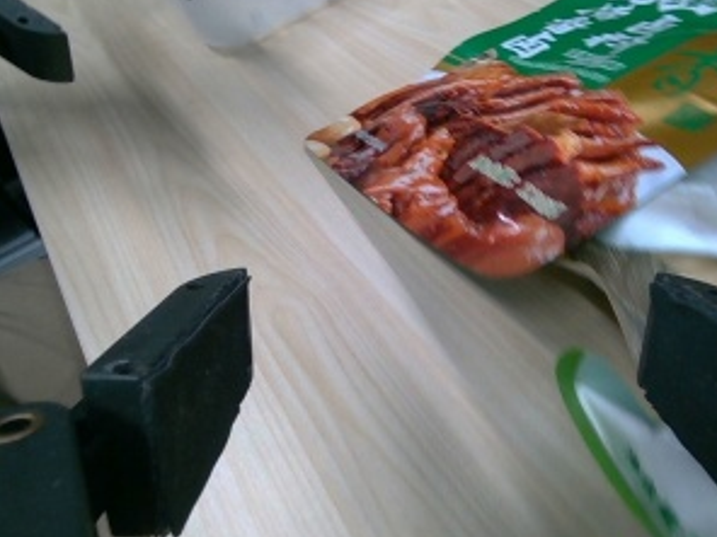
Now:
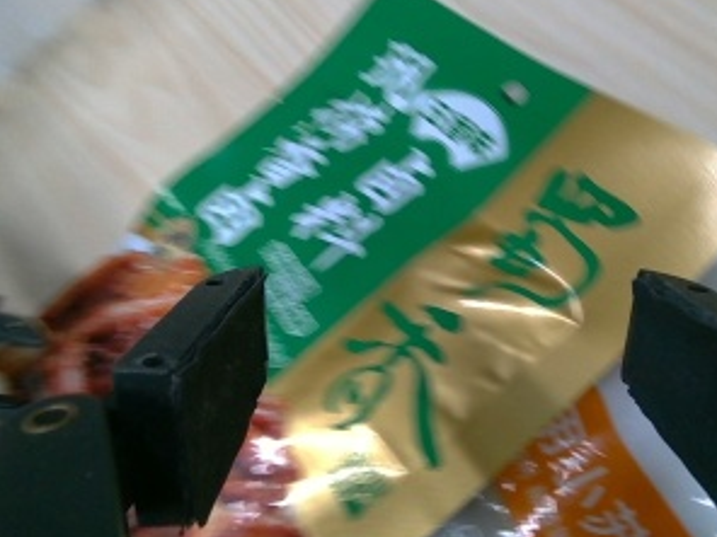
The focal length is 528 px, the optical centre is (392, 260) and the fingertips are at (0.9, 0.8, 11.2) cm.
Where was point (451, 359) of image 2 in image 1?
out of view
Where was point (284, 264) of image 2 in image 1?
[581, 55]
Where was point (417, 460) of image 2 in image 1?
out of view
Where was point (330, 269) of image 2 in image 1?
[624, 51]
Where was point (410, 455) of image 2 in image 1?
out of view
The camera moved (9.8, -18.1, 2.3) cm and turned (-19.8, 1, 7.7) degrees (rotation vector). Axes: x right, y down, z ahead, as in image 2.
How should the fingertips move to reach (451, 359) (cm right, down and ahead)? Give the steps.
Same point in image 1: out of view, so can't triangulate
Depth by eye ~ 14.3 cm
Right of the camera = (x - centre x) * depth / focal length = (451 - 392) * 14.3 / 528 = 1.6 cm
Down from the camera = (y - centre y) * depth / focal length = (359 - 260) * 14.3 / 528 = 2.7 cm
From the fingertips = (right, down, depth) - fingertips = (1.6, 2.7, 14.3) - (0.9, 0.8, 11.2) = (0.7, 1.9, 3.1) cm
Between the fingers? no
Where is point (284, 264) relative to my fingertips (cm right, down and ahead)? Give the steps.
Same point in image 1: (581, 55)
Lens distortion: small
Corrected for the turn = (581, 55) rotated by (19.8, -1, -7.7) degrees = (565, -228)
Disparity in y = -228 - 264 = -492 px
Pixels from centre = -228 - 260 = -488 px
Depth = (focal length * move down - pixels from centre * move ahead) / disparity = (528 * (-18.1) - (-488) * 2.3) / (-492) = (-9556.8 - (-1122.4)) / (-492) = -8434.4 / (-492) = 17.1 cm
Right of the camera = (x - centre x) * depth / focal length = (284 - 392) * 17.1 / 528 = -3.5 cm
Down from the camera = (y - centre y) * depth / focal length = (264 - 260) * 17.1 / 528 = 0.1 cm
From the fingertips = (right, down, depth) - fingertips = (-3.5, 0.1, 17.1) - (0.9, 0.8, 11.2) = (-4.4, -0.7, 5.9) cm
Between the fingers? no
